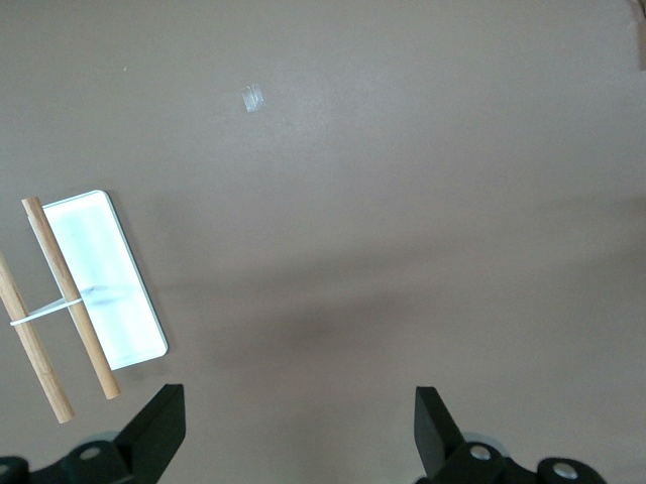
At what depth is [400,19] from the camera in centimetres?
48.3

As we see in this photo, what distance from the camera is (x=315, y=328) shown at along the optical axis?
0.551 meters

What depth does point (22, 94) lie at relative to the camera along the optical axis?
0.488 meters

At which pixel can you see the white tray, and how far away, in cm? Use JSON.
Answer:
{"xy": [106, 292], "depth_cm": 53.3}

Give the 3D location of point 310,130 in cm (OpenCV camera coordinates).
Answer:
(-2.0, -14.9, 50.4)

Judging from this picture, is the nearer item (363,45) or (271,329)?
(363,45)

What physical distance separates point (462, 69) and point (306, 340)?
0.416 m

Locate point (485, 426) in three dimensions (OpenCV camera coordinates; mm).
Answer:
(239, 271, 584)

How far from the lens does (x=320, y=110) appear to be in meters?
0.499

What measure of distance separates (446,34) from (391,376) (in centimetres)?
46.5

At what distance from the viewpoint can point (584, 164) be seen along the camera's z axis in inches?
20.42

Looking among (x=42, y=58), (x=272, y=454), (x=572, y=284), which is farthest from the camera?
(x=272, y=454)

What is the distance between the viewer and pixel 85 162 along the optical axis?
504mm

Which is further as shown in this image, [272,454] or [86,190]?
[272,454]

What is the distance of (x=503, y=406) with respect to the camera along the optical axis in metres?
0.579

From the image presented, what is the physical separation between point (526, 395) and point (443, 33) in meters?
0.519

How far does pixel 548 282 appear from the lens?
21.52 inches

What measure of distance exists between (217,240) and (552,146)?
0.463 metres
